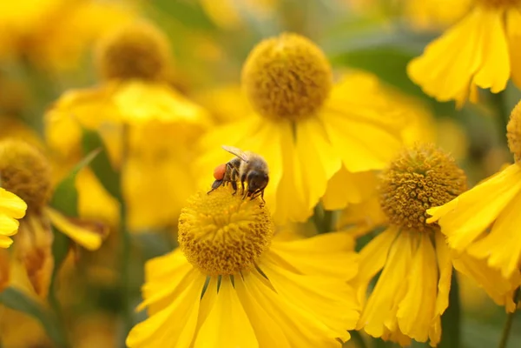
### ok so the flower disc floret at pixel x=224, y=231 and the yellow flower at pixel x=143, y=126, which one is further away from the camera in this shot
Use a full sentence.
In terms of distance to the camera, between the flower disc floret at pixel x=224, y=231 and the yellow flower at pixel x=143, y=126 the larger belongs to the yellow flower.

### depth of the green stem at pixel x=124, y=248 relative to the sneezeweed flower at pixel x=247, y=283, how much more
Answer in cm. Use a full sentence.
From the camera, the green stem at pixel x=124, y=248 is more distant than the sneezeweed flower at pixel x=247, y=283 by 4.0 cm.

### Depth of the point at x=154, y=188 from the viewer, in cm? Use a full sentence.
In this image, the depth of the point at x=154, y=188 is roughly 26.8 cm.

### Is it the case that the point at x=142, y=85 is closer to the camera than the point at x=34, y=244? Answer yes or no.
no

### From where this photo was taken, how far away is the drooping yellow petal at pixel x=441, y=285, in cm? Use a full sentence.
In this image, the depth of the drooping yellow petal at pixel x=441, y=285 is roughly 16.9 cm.

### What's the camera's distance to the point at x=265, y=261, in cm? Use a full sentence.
Measured from the camera, the point at x=265, y=261 is 18.3 cm away.

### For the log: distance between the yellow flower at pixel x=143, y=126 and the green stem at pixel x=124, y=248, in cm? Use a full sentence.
The green stem at pixel x=124, y=248 lies at a distance from the yellow flower at pixel x=143, y=126 of about 4.2 cm.

